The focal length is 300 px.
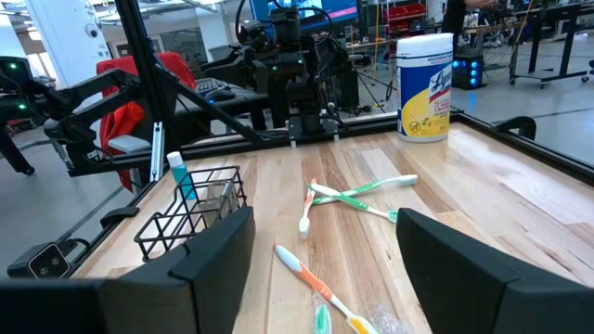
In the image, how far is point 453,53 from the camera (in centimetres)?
61.0

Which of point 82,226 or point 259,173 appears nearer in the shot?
point 259,173

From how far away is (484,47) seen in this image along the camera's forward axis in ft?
16.74

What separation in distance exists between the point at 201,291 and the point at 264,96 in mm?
1169

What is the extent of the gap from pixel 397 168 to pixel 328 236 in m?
0.23

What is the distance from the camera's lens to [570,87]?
3923mm

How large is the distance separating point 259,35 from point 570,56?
5.50 m

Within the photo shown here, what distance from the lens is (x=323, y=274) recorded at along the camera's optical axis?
0.34m

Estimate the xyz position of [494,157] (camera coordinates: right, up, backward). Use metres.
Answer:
(0.360, 0.019, -0.546)

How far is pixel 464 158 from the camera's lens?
1.848ft

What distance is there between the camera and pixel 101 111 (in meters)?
0.71

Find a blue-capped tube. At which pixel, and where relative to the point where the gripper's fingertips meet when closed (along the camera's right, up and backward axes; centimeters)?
(180, 175), offset (-22.5, 0.4, -44.2)

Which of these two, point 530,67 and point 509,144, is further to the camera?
point 530,67

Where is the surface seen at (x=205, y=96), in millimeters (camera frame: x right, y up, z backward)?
(-354, 277, -1156)

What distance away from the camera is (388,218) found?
41.6cm

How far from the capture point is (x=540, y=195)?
42.0 centimetres

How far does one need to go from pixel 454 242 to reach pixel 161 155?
0.73 meters

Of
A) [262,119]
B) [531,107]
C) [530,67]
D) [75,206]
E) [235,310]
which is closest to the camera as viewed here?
[235,310]
